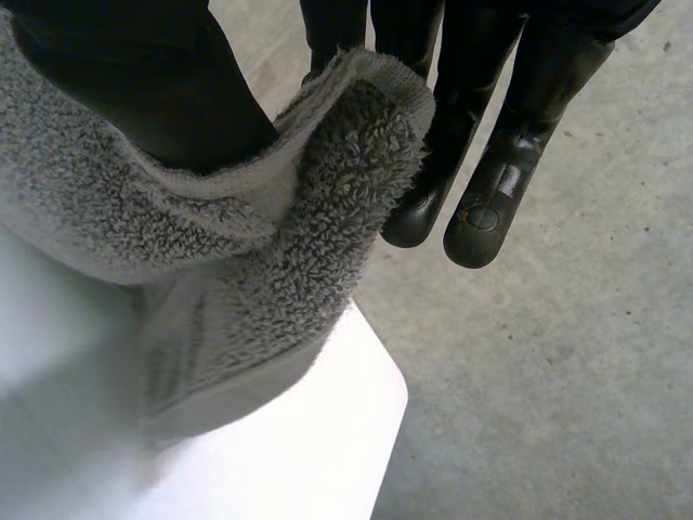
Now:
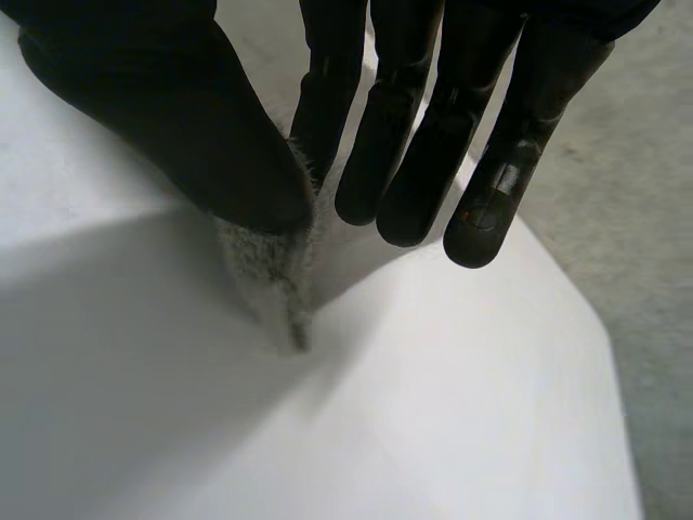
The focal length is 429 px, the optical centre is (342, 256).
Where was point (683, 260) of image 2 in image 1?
[461, 345]
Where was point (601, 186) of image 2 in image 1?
[409, 284]
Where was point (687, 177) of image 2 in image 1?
[463, 286]
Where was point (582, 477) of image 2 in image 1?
out of view
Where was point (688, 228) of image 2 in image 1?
[464, 322]
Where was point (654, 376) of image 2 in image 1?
[443, 427]
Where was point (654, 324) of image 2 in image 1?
[443, 389]
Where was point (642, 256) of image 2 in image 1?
[436, 339]
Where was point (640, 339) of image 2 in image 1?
[434, 399]
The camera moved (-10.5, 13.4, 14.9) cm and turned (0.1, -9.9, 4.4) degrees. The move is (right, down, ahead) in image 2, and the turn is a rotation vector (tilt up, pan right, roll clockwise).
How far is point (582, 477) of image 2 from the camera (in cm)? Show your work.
In image 1: out of view, so can't triangulate
Depth ≈ 29.4 cm
